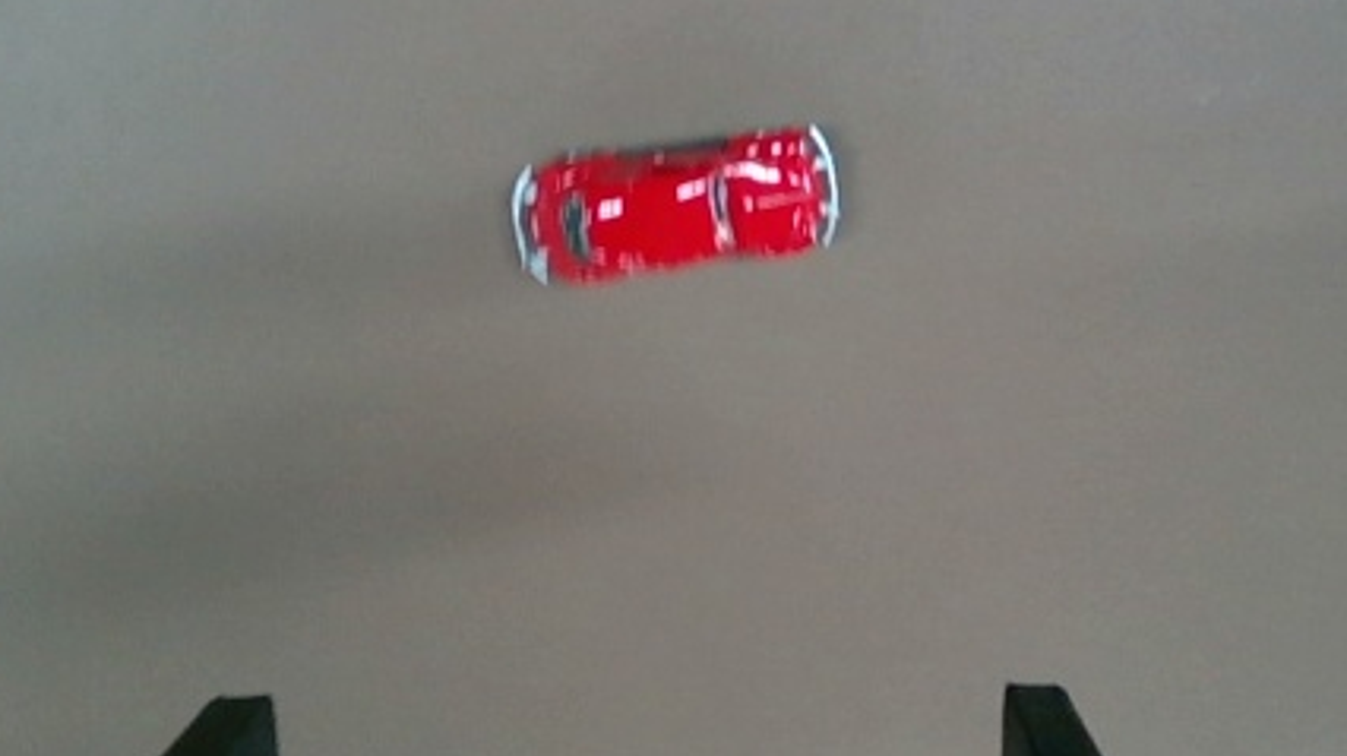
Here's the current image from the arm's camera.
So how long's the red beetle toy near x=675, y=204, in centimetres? Around 11.9 cm long.
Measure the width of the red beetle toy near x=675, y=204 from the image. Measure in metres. Looks like 0.044 m.
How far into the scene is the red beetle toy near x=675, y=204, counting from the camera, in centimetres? The depth is 42.7 cm.
